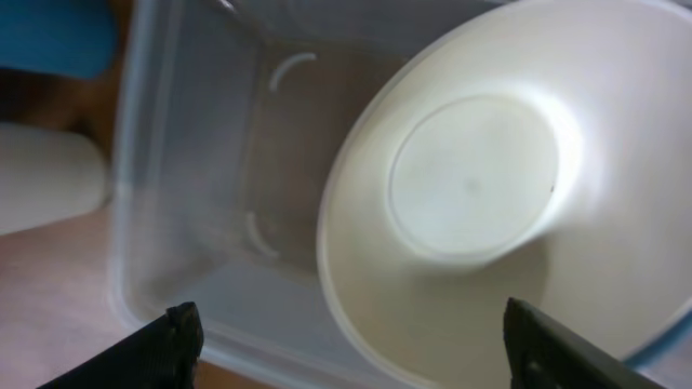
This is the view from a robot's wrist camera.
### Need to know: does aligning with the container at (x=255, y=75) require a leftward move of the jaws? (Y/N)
Y.

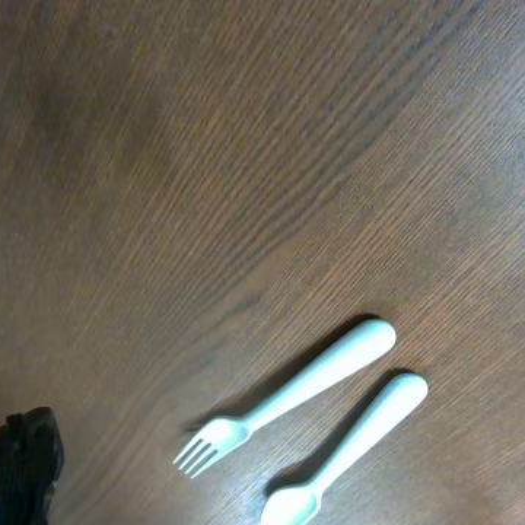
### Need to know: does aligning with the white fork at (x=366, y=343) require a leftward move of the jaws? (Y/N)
N.

